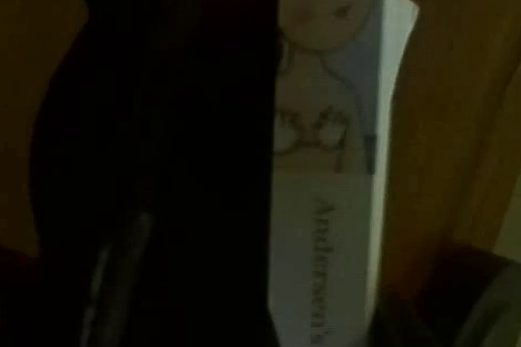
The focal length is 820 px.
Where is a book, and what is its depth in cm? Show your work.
Pixel: (349, 10)
Endpoints: (272, 201), (383, 204)
Apparent size = √((383 − 272)² + (204 − 201)²) = 111 px
Actual size ≈ 2.1 cm
Distance from the camera = focal length × actual size / apparent size = 820 × 2.1 / 111 = 15.5 cm
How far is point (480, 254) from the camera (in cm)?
45.2
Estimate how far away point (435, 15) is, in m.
0.328
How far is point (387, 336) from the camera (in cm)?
15.1
